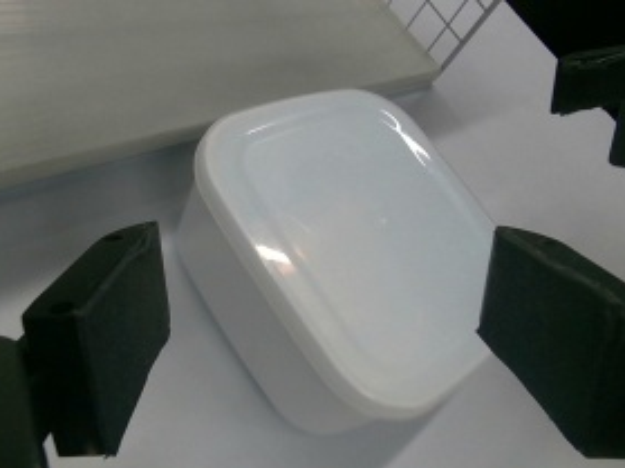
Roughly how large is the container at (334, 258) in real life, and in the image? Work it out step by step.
True size ≈ 12.6 cm
Opposite edges: (246, 110), (439, 401)
Size in the image = √((439 - 246)² + (401 - 110)²) = 349 px
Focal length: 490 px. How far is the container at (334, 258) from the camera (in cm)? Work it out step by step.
Distance from the camera = focal length · true size / size in the image = 490 · 12.6 / 349 = 17.7 cm
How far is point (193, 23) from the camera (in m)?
0.277
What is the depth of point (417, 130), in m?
0.226
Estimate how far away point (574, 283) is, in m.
0.083
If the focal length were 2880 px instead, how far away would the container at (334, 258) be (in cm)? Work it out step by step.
Distance from the camera = focal length · true size / size in the image = 2880 · 12.6 / 349 = 104.0 cm
